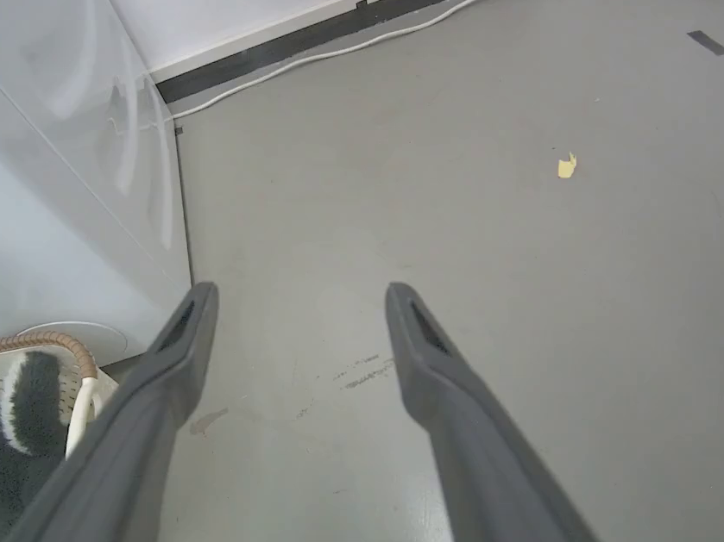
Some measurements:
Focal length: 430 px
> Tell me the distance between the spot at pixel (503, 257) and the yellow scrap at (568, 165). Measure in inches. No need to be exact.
6 in
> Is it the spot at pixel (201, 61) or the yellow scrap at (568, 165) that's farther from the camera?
the spot at pixel (201, 61)
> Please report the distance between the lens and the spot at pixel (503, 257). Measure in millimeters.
517 mm
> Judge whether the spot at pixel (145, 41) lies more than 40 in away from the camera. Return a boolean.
false
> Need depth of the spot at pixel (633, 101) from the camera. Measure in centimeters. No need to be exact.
62 cm
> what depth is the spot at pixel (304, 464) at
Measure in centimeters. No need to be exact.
41 cm
